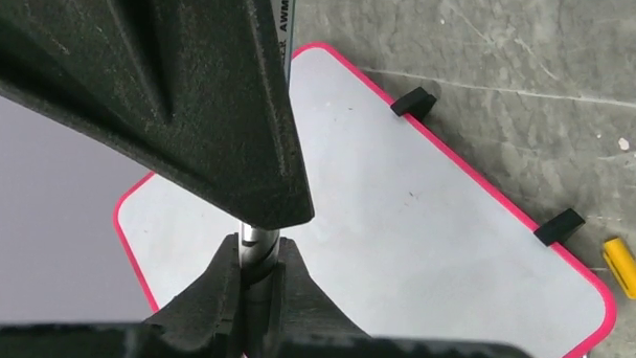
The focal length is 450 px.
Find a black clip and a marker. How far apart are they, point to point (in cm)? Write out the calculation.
Black clip: at (560, 224), depth: about 30.3 cm
Marker: at (259, 254), depth: about 11.1 cm
Gap across the image: about 19.2 cm
Depth gap = 30.3 - 11.1 = 19.2 cm
Distance = sqrt(gap across the image^2 + depth gap^2) = sqrt(19.2^2 + 19.2^2) = 27.2 cm
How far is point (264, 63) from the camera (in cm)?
7.9
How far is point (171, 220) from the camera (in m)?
0.429
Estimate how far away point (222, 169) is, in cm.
9.0
